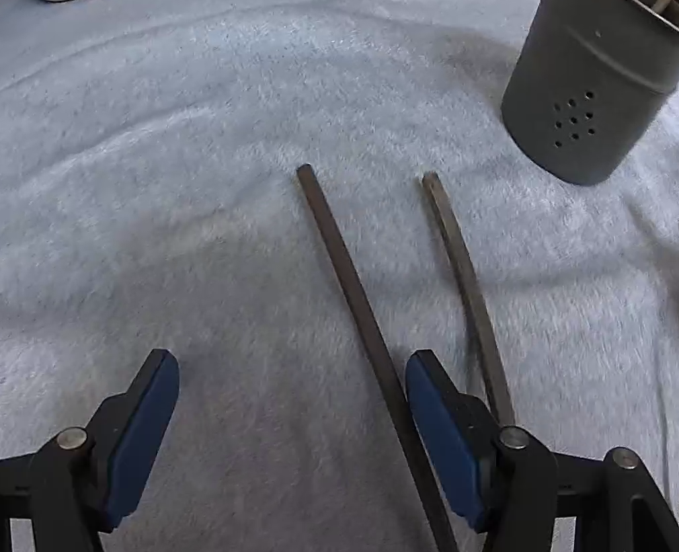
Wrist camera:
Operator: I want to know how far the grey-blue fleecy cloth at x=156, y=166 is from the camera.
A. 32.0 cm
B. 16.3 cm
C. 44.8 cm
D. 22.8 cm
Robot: B. 16.3 cm
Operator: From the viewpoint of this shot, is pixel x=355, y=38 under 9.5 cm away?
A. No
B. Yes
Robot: A. No
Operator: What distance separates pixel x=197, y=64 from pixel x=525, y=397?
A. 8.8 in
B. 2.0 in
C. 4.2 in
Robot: A. 8.8 in
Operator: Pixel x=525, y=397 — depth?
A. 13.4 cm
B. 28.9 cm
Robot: A. 13.4 cm
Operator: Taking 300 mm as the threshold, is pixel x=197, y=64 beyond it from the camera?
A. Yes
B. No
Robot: B. No
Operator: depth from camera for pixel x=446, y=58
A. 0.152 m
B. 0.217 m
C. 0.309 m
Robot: B. 0.217 m
